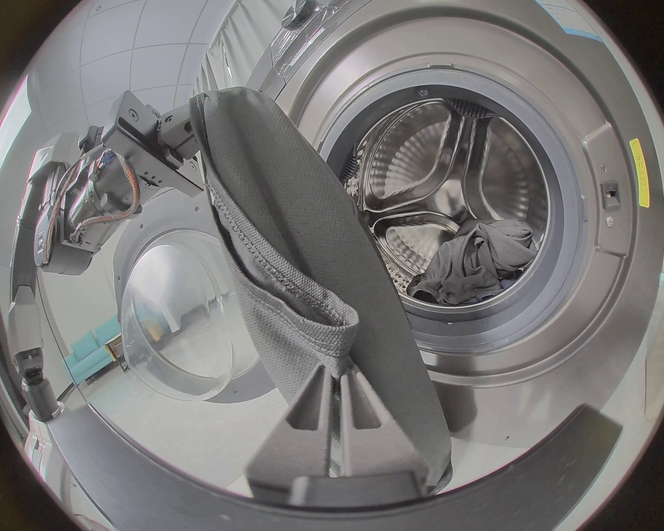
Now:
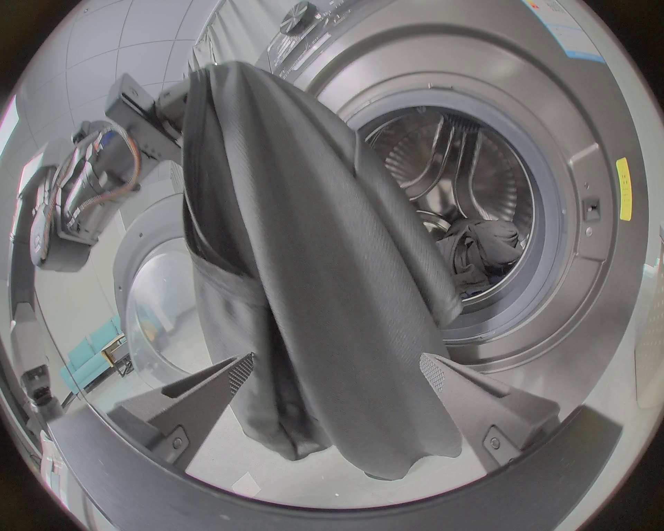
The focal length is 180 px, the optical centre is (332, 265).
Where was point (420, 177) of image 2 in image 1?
[427, 177]
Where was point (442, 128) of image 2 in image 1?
[449, 127]
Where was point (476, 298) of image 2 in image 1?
[487, 302]
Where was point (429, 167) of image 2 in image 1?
[437, 167]
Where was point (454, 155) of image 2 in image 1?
[462, 156]
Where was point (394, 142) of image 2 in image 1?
[401, 142]
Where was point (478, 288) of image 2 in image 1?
[489, 292]
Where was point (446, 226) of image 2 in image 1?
[455, 228]
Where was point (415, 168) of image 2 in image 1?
[423, 169]
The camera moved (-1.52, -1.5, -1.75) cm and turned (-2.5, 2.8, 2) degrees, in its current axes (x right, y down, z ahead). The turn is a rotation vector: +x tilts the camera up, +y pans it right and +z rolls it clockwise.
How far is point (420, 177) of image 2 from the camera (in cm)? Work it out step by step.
In image 1: (427, 177)
Lens distortion: too large to triangulate
Depth ≈ 38.8 cm
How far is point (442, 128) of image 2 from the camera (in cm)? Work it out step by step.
In image 1: (449, 127)
Lens distortion: too large to triangulate
Depth ≈ 30.7 cm
